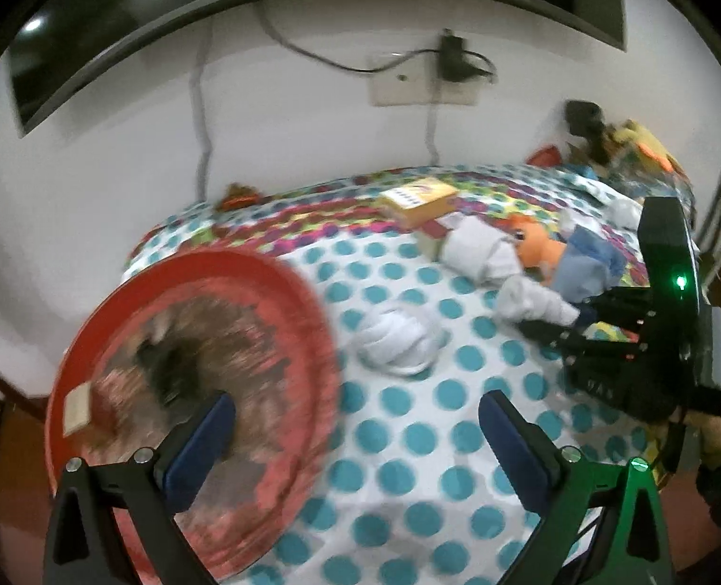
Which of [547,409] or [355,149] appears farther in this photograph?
[355,149]

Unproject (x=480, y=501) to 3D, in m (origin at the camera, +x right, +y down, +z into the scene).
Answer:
(0.078, 0.133, 0.140)

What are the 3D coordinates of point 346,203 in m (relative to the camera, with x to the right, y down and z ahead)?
(-0.019, -0.122, 0.387)

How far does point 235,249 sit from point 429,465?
0.853ft

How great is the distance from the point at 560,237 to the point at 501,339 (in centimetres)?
20.3

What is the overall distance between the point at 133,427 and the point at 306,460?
0.608 feet

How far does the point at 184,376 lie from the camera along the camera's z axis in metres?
0.197

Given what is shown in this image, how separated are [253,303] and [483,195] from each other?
0.340 m

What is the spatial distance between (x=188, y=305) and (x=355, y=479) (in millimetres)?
250

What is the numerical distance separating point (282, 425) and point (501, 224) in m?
0.326

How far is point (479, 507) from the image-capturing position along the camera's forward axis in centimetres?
13.8

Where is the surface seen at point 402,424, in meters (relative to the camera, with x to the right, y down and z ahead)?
(0.029, 0.091, 0.185)

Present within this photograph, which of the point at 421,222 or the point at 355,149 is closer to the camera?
the point at 421,222

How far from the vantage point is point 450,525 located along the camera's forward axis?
0.133m

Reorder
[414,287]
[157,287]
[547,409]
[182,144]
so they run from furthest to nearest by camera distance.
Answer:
[182,144] → [157,287] → [414,287] → [547,409]

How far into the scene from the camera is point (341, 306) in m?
0.257

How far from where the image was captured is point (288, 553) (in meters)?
0.125

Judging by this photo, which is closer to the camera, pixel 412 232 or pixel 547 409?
pixel 547 409

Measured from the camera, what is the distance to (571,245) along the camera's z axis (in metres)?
0.190

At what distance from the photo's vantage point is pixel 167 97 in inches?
10.97

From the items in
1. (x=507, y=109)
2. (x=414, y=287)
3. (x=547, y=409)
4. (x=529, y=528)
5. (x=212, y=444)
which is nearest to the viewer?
(x=212, y=444)

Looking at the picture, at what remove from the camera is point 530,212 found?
0.351 m

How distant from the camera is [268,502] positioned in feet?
0.491
